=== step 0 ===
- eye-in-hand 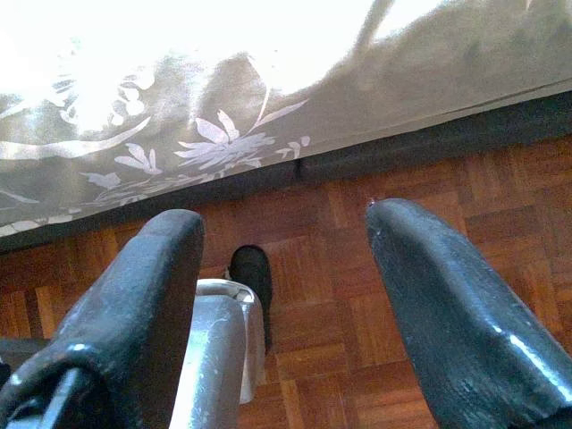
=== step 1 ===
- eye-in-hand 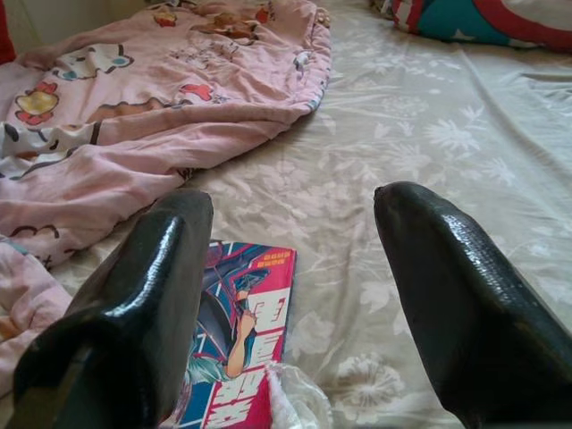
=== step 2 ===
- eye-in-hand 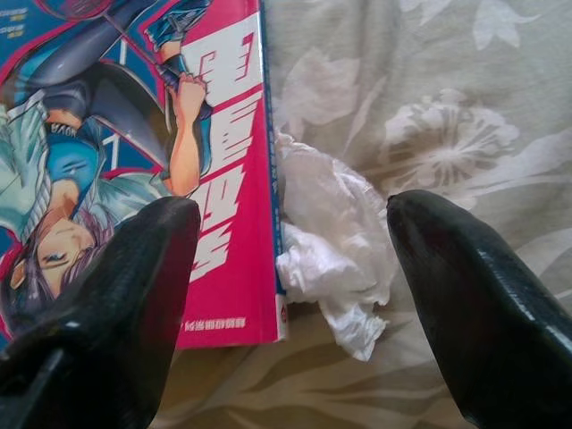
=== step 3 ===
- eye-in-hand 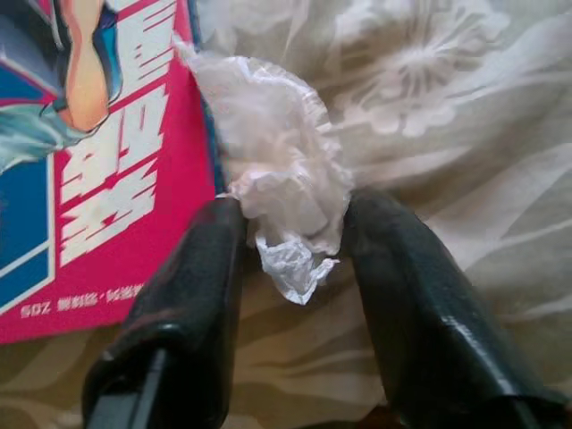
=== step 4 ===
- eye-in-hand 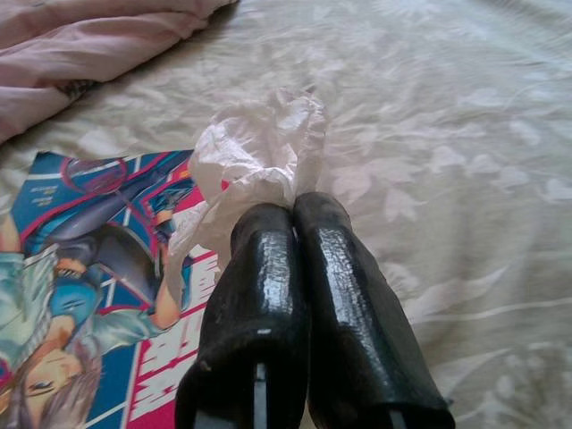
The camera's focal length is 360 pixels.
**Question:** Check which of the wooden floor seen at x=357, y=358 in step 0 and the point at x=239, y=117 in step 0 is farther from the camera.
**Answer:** The wooden floor seen at x=357, y=358 in step 0

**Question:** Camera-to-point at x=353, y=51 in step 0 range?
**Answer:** 9.6 in

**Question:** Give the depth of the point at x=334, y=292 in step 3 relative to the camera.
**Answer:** 3.8 in

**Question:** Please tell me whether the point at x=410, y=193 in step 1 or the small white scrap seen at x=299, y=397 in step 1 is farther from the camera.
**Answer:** The small white scrap seen at x=299, y=397 in step 1

